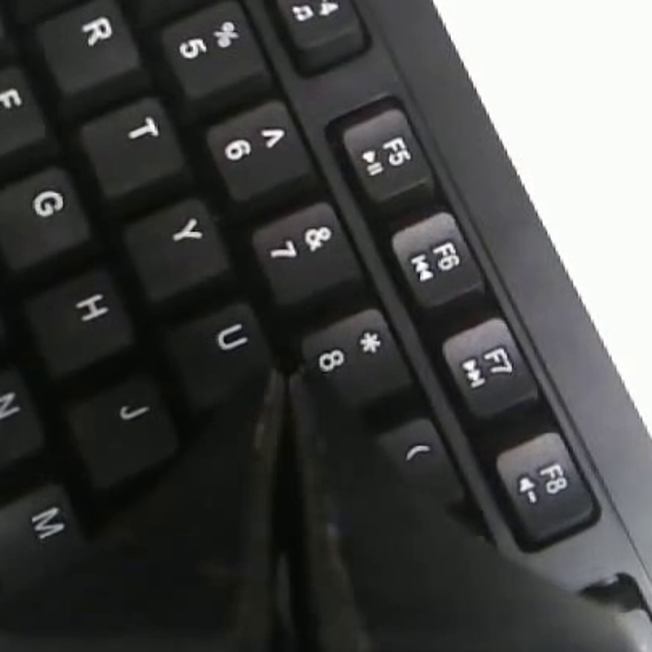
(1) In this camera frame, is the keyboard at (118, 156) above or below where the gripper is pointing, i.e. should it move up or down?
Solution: up
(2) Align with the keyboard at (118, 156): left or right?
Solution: left
